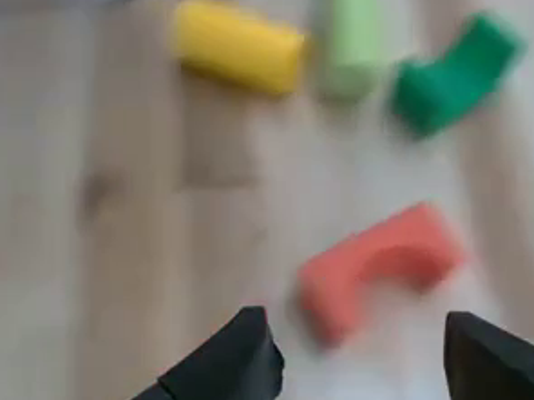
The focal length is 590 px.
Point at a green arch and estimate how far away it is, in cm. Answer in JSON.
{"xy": [458, 75], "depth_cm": 28.8}
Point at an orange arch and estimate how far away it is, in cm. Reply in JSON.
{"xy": [379, 272], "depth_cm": 23.5}
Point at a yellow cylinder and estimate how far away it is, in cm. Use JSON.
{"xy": [239, 44], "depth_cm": 27.7}
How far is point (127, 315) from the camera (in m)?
0.241
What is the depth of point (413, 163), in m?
0.284
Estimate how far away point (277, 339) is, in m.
0.242
